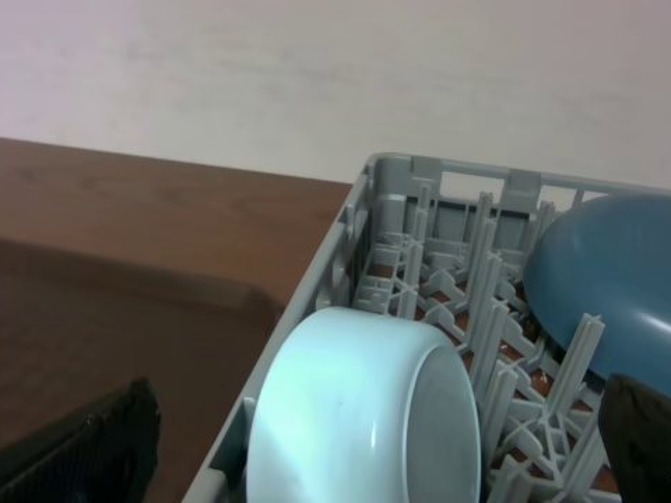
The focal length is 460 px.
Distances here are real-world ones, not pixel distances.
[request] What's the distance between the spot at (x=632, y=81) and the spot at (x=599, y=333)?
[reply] 39.5cm
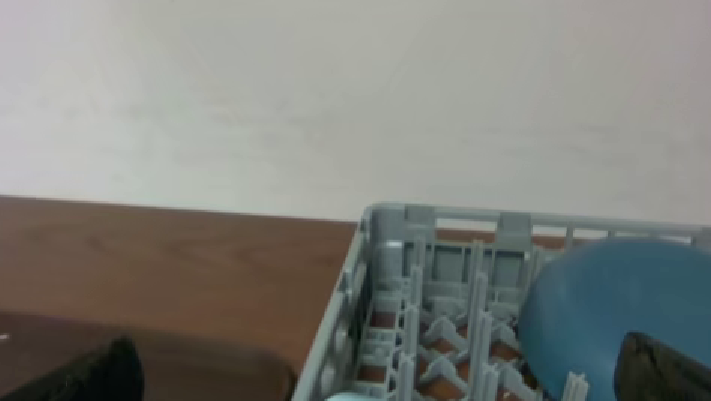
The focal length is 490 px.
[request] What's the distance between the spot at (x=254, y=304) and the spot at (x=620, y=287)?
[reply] 34.2cm
